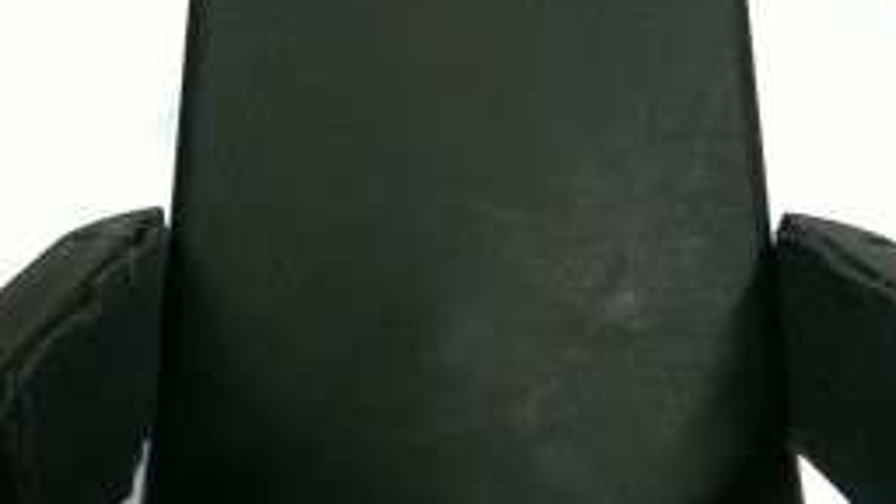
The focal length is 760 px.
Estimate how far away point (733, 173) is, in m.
0.089
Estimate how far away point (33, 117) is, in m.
0.211
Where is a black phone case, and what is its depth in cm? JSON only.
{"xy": [474, 460], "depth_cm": 8.4}
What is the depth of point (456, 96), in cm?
9.2
